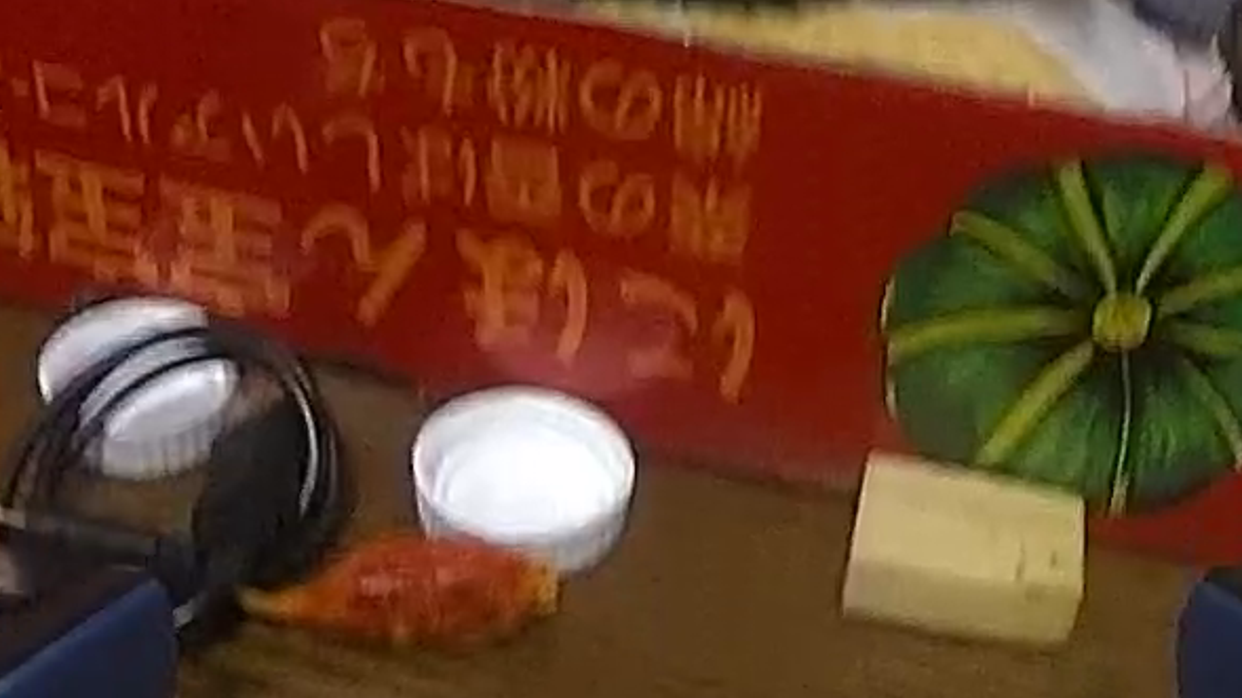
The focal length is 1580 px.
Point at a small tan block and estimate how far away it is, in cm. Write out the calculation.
Position in the image: (949, 551)
Edge pixels: (855, 532), (1083, 578)
Size in the image = sqrt((1083 - 855)^2 + (578 - 532)^2) = 233 px
Real size: about 3.1 cm
Distance from the camera = focal length * real size / size in the image = 1580 * 3.1 / 233 = 21.0 cm
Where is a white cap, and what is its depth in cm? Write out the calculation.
Position in the image: (528, 475)
Edge pixels: (417, 439), (628, 504)
Size in the image = sqrt((628 - 417)^2 + (504 - 439)^2) = 221 px
Real size: about 3.1 cm
Distance from the camera = focal length * real size / size in the image = 1580 * 3.1 / 221 = 22.2 cm
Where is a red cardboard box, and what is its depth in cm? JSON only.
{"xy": [785, 264], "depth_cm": 20.4}
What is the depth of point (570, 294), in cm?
21.4
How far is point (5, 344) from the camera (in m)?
0.23
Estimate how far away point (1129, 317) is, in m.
0.20
